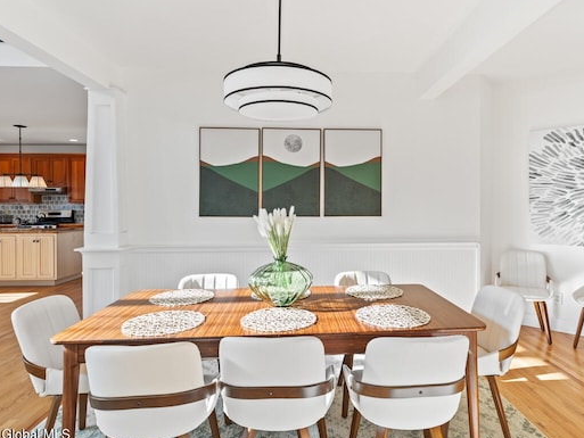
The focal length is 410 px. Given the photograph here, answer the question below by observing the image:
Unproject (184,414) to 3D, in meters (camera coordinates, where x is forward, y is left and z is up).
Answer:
(1.63, 0.41, -0.76)

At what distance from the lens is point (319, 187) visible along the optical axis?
4.11 m

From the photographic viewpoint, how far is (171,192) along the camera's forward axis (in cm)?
411

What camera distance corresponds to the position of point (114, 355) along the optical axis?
60.1 inches

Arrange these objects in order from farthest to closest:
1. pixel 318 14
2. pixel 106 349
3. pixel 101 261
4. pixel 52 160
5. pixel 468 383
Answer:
pixel 52 160 → pixel 101 261 → pixel 318 14 → pixel 468 383 → pixel 106 349

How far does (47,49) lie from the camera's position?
2.79 metres

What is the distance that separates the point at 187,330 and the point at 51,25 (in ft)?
7.73

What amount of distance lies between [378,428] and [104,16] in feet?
9.93

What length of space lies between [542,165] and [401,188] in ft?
4.78

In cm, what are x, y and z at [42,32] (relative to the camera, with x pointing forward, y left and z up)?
(275, 162, 122)

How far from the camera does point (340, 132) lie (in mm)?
4084

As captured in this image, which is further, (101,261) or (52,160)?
(52,160)

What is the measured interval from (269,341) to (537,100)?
398 centimetres

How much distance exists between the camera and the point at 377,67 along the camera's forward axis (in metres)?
3.84

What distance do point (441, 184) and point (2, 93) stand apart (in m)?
5.07

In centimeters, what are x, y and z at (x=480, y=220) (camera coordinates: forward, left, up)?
(411, -198, -1)

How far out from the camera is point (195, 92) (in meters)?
4.09

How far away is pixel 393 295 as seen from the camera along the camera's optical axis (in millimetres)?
2498

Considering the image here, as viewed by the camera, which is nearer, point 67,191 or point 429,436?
point 429,436

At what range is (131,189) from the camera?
161 inches

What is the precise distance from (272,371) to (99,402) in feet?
2.13

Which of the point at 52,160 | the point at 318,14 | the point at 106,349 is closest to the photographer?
the point at 106,349

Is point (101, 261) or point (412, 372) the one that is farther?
point (101, 261)
